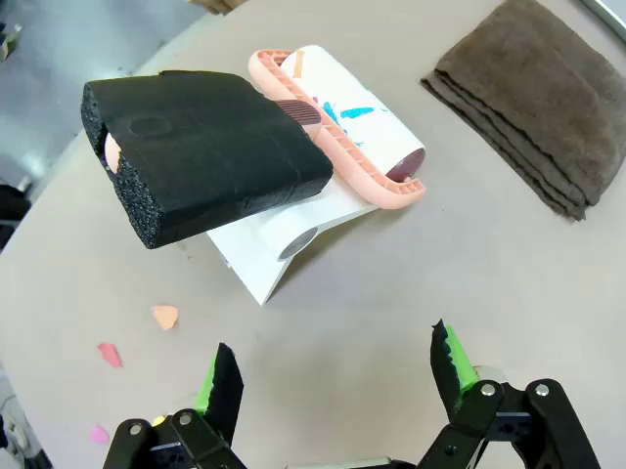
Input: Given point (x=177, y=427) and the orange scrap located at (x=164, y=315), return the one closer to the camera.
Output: Point (x=177, y=427).
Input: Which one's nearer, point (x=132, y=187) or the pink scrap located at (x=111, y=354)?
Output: Point (x=132, y=187).
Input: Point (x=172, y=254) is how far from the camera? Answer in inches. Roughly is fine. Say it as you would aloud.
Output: Ten inches.
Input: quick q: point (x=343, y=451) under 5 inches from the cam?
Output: Nope.
